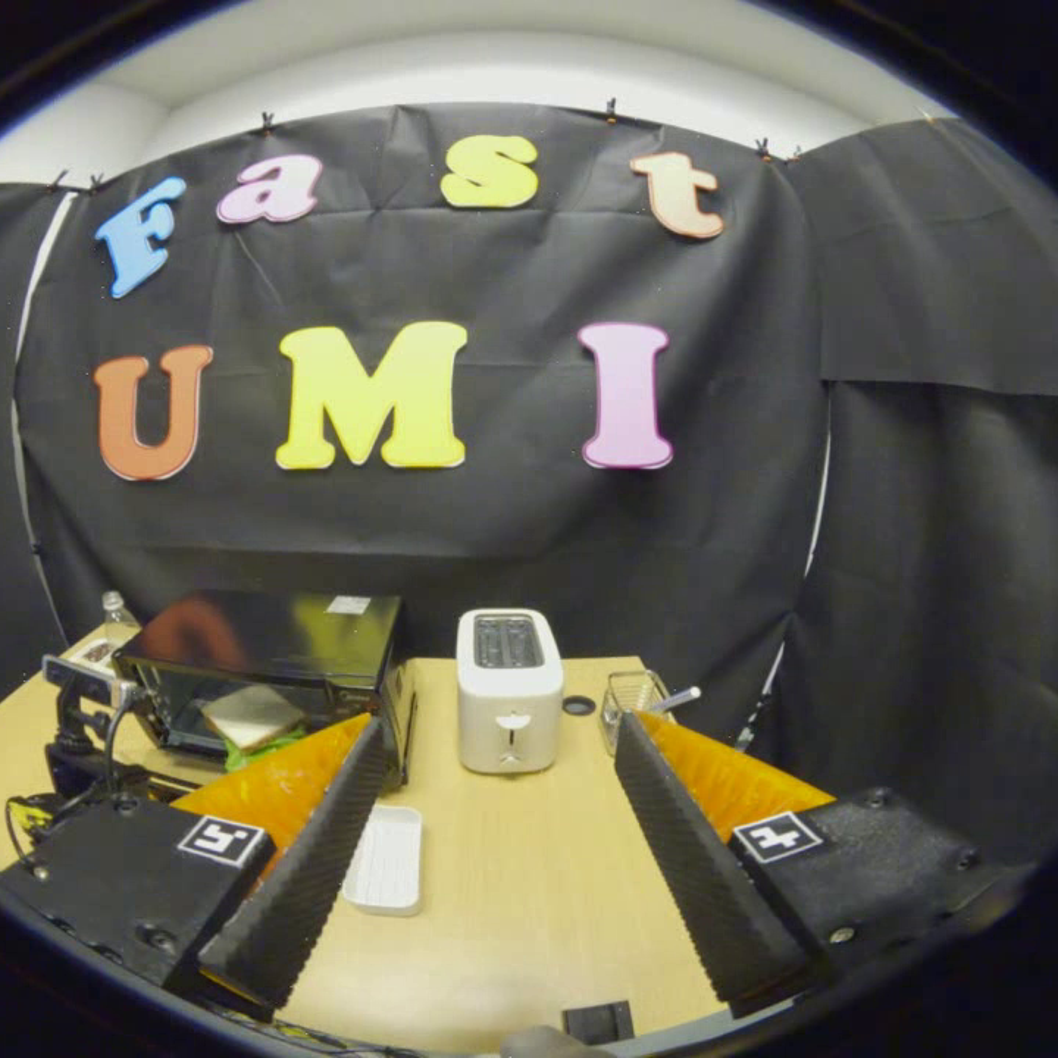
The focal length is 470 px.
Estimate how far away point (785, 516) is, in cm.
82.5
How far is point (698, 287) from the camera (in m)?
0.714
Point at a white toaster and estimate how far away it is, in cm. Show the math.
Location: (512, 678)
Endpoints: (459, 690), (562, 690)
Apparent size = 562 - 459 = 103 px
True size: about 11.1 cm
Distance from the camera = focal length * true size / apparent size = 470 * 11.1 / 103 = 50.7 cm
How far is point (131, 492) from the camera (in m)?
0.779
